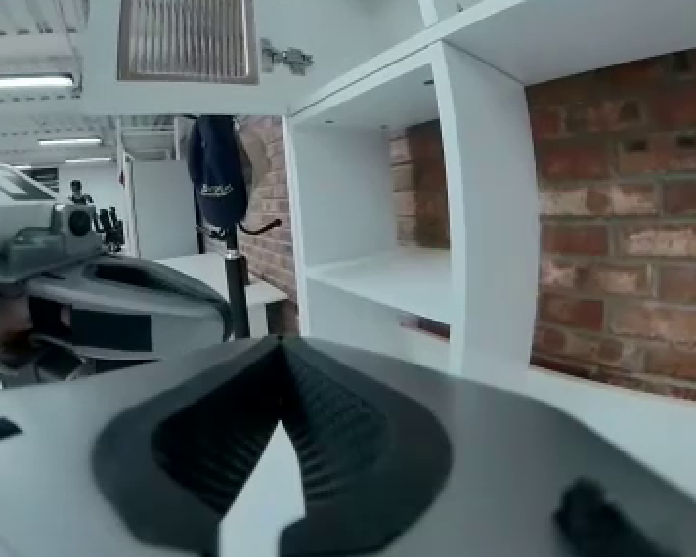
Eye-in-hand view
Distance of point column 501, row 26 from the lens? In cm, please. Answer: Its depth is about 18.4 cm.
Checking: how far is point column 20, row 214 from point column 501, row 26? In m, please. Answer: Roughly 0.369 m.
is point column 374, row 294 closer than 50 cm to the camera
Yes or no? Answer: Yes.
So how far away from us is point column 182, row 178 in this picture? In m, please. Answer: That's 2.064 m.
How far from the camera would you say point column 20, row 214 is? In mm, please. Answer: The camera is 95 mm from point column 20, row 214.
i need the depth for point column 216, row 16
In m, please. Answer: 0.295 m.
